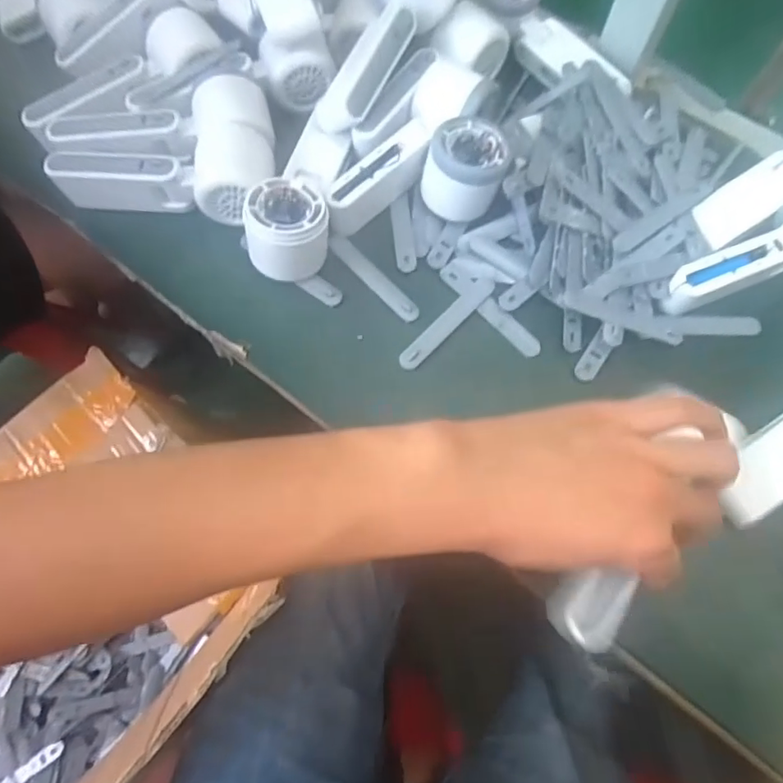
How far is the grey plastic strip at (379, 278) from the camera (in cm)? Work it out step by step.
Edges: (330, 235), (416, 319)
True size ≈ 9.1 cm
Apparent size = √((416 − 330)² + (319 − 235)²) = 120 px
Focal length ≈ 540 px
Depth = focal length × true size / apparent size = 540 × 9.1 / 120 = 41.0 cm
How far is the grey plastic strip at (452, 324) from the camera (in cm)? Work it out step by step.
Edges: (402, 368), (490, 280)
True size ≈ 9.2 cm
Apparent size = √((490 − 402)² + (368 − 280)²) = 124 px
Depth = focal length × true size / apparent size = 540 × 9.2 / 124 = 40.1 cm
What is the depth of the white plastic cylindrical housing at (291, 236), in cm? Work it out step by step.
Edges: (285, 178), (285, 282)
True size ≈ 7.6 cm
Apparent size = 282 − 178 = 104 px
Depth = focal length × true size / apparent size = 540 × 7.6 / 104 = 39.5 cm
